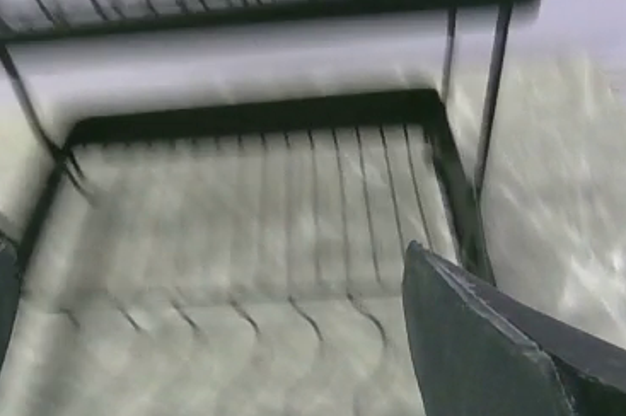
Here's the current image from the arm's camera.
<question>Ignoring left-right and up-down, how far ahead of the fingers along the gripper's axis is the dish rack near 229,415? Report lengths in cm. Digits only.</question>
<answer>6.0</answer>
